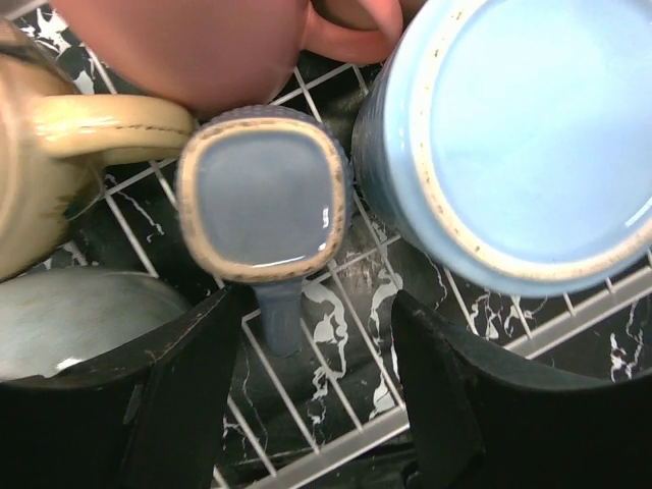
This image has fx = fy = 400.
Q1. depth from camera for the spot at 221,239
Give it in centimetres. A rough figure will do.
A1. It's 10 centimetres away.

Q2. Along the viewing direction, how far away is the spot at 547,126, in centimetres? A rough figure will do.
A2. The depth is 11 centimetres.

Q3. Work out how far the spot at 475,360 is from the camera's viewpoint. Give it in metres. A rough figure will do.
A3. It's about 0.08 metres away.

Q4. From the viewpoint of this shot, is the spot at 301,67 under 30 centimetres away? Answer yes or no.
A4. yes

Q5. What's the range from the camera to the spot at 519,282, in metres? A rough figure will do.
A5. 0.12 metres.

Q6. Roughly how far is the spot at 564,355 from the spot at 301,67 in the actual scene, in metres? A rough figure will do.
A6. Around 0.25 metres, point to point.

